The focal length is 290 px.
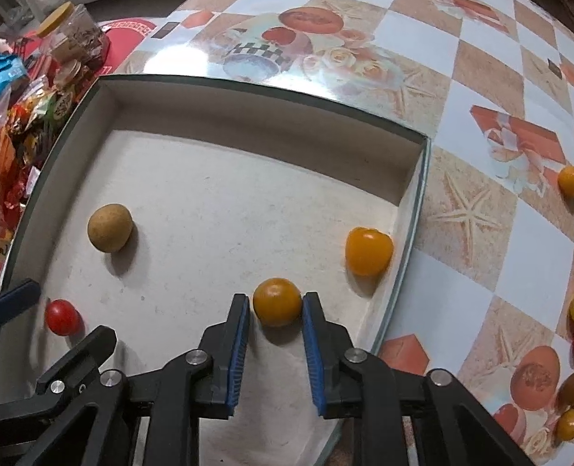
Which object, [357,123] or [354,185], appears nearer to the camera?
[357,123]

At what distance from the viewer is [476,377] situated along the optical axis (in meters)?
0.115

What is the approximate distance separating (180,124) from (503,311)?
0.736 feet

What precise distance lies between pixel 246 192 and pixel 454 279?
119mm

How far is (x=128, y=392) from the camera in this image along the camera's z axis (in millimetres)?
61

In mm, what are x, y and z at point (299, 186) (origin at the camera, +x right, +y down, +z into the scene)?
(7, -24, 146)

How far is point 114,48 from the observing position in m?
0.497

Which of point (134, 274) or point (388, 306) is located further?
point (134, 274)

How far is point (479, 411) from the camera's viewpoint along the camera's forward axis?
0.050 meters

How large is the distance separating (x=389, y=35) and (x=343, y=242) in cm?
16.8

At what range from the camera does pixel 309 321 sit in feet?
0.324

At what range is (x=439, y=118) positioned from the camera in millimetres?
150

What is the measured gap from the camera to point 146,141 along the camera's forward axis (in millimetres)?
164

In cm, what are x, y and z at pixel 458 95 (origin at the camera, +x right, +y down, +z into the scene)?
(11.8, -9.3, 15.3)

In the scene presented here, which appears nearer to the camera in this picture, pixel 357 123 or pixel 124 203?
pixel 357 123

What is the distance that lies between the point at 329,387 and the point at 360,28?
23.1cm

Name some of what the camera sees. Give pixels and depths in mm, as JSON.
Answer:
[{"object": "red tomato", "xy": [61, 317], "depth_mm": 119}, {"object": "shallow white box", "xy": [412, 203], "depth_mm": 112}, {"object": "brown round fruit", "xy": [109, 228], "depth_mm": 128}, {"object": "checkered tablecloth", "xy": [442, 54], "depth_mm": 163}]

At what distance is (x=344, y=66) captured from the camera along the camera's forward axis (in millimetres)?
166
